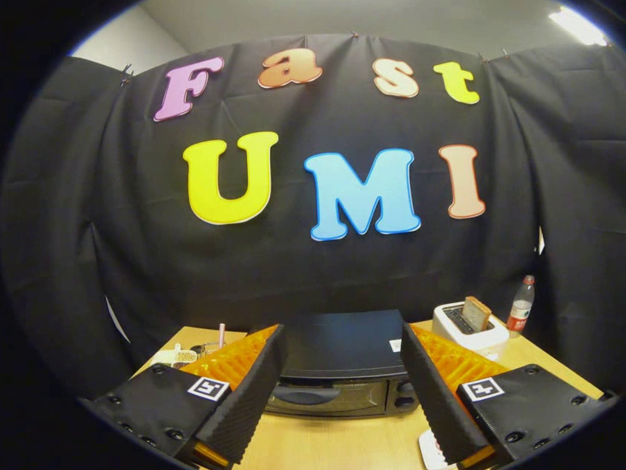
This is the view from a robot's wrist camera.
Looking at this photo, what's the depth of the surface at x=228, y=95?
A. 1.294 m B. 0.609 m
B
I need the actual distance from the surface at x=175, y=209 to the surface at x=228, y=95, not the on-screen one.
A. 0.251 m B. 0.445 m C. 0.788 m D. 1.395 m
B
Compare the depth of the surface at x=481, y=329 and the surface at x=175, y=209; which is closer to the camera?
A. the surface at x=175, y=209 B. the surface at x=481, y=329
B
